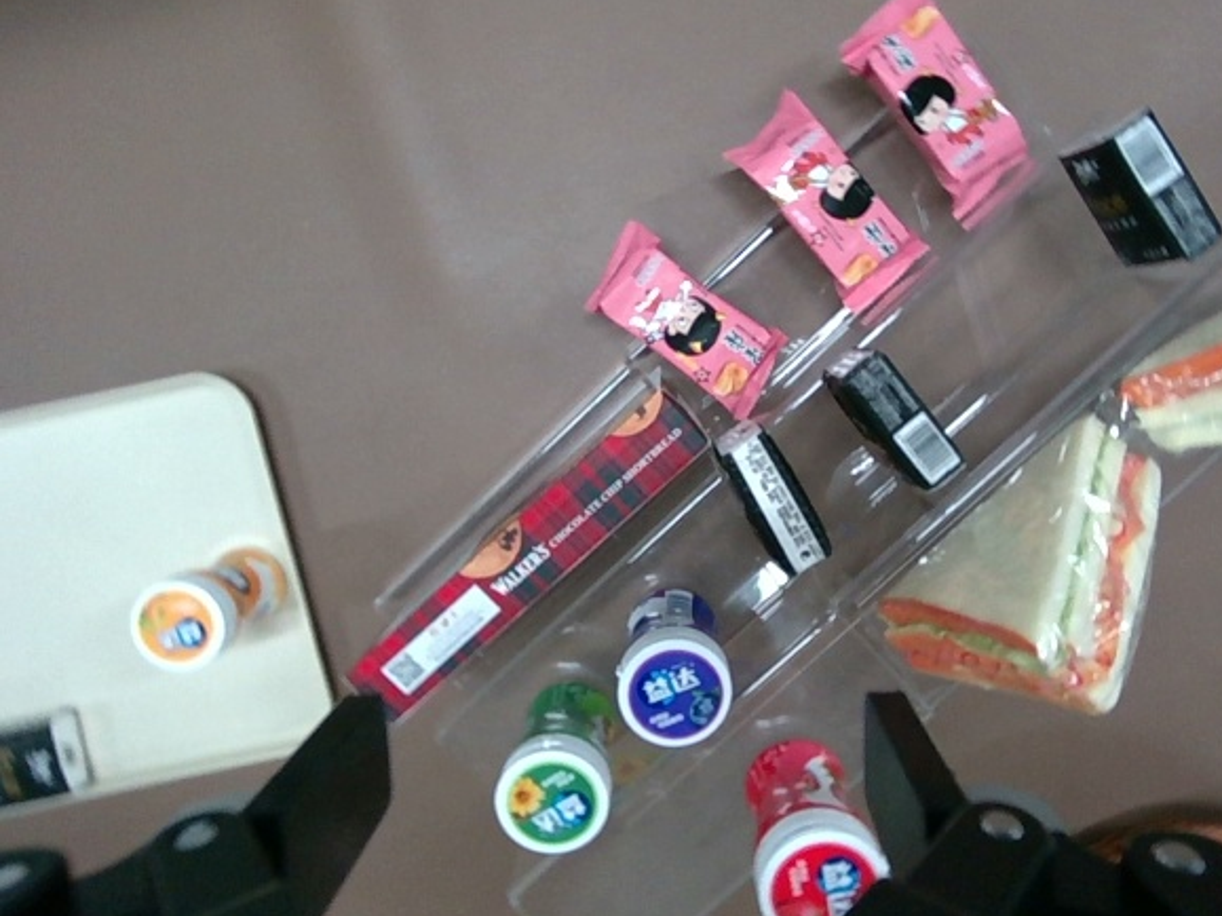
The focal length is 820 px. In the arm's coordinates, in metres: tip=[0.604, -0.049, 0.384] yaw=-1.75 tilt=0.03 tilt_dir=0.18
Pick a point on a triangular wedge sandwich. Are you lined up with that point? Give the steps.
Triangular wedge sandwich: pixel (1033, 570)
Where the gripper would land: (674, 466)
Offset right in the image: about 0.149 m
Offset up in the image: about -0.030 m
Image right, in the arm's axes = (cos(yaw), sin(yaw)) = (cos(-1.75), sin(-1.75)) = (-0.178, -0.984)
Image up, in the arm's axes = (-sin(yaw), cos(yaw)) = (0.984, -0.178)
Move = offset right * image right + offset up * image up = 0.149 * (-0.178, -0.984) + (-0.030) * (0.984, -0.178) = (-0.056, -0.141) m
Target = tip + move = (0.604, -0.049) + (-0.056, -0.141) = (0.548, -0.190) m
Length of the move = sqrt((-0.056)^2 + (-0.141)^2) = 0.152 m
Lined up (within 0.02 m)? 0.152 >= 0.02, so no
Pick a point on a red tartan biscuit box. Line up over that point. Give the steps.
Red tartan biscuit box: pixel (537, 547)
Where the gripper would land: (674, 466)
Offset right in the image: about -0.076 m
Offset up in the image: about -0.042 m
Image right, in the arm's axes = (cos(yaw), sin(yaw)) = (cos(-1.75), sin(-1.75)) = (-0.178, -0.984)
Image up, in the arm's axes = (-sin(yaw), cos(yaw)) = (0.984, -0.178)
Move = offset right * image right + offset up * image up = -0.076 * (-0.178, -0.984) + (-0.042) * (0.984, -0.178) = (-0.028, 0.082) m
Target = tip + move = (0.604, -0.049) + (-0.028, 0.082) = (0.576, 0.033) m
Length of the move = sqrt((-0.028)^2 + 0.082^2) = 0.087 m
Lined up to begin with (within 0.02 m)? 0.087 >= 0.02, so no
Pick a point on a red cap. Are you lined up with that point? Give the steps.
Red cap: pixel (813, 874)
Where the gripper would land: (674, 466)
Offset right in the image: about 0.058 m
Offset up in the image: about -0.156 m
Image right, in the arm's axes = (cos(yaw), sin(yaw)) = (cos(-1.75), sin(-1.75)) = (-0.178, -0.984)
Image up, in the arm's axes = (-sin(yaw), cos(yaw)) = (0.984, -0.178)
Move = offset right * image right + offset up * image up = 0.058 * (-0.178, -0.984) + (-0.156) * (0.984, -0.178) = (-0.164, -0.029) m
Target = tip + move = (0.604, -0.049) + (-0.164, -0.029) = (0.440, -0.078) m
Length of the move = sqrt((-0.164)^2 + (-0.029)^2) = 0.167 m
Lined up (within 0.02 m)? 0.167 >= 0.02, so no
